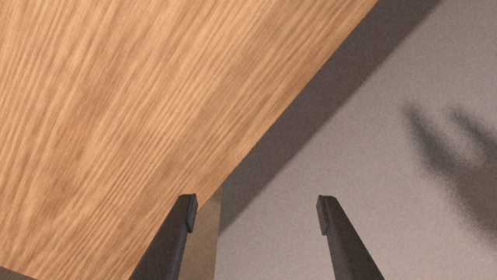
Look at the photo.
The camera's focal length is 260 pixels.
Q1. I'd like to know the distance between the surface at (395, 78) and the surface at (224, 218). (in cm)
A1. 75.4 centimeters

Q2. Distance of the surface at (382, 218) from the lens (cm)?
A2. 45.6 centimeters

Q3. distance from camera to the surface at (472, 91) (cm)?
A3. 44.7 centimeters

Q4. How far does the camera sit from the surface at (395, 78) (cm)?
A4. 63.9 centimeters

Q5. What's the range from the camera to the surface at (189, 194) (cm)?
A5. 13.2 centimeters

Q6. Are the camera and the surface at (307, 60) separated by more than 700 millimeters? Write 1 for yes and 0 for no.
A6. 0

